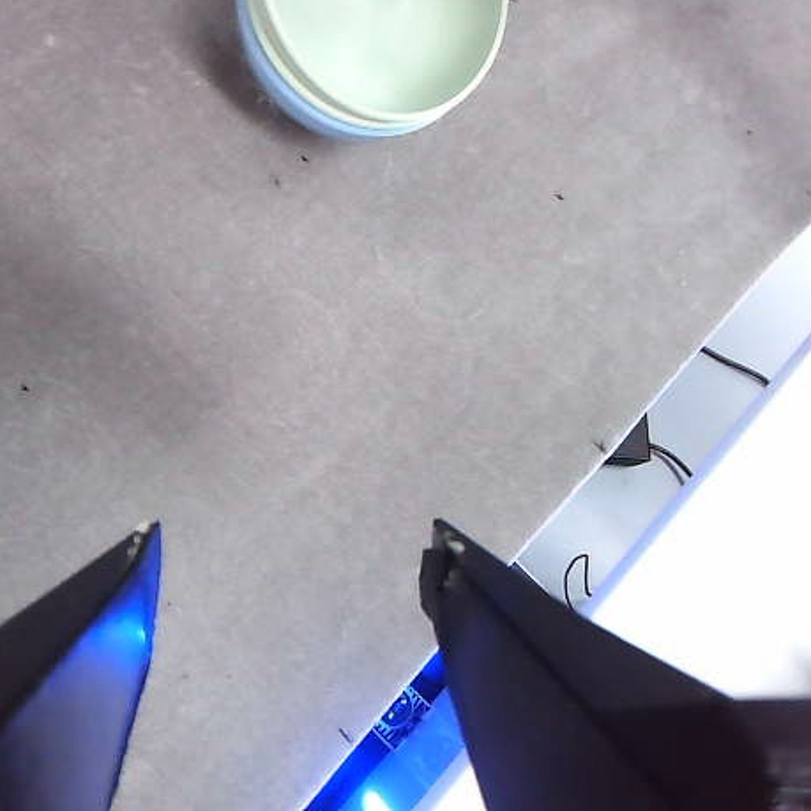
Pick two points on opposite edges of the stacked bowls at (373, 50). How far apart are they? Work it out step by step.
Real size: about 13.4 cm
Opposite edges: (244, 50), (499, 50)
Size in the image = 499 - 244 = 255 px
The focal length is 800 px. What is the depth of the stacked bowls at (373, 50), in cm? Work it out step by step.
Distance from the camera = focal length * real size / size in the image = 800 * 13.4 / 255 = 42.0 cm
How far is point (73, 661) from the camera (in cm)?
9.2
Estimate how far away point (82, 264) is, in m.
0.458
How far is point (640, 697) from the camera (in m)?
0.078
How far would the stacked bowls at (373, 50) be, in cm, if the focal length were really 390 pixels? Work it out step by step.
Distance from the camera = focal length * real size / size in the image = 390 * 13.4 / 255 = 20.5 cm
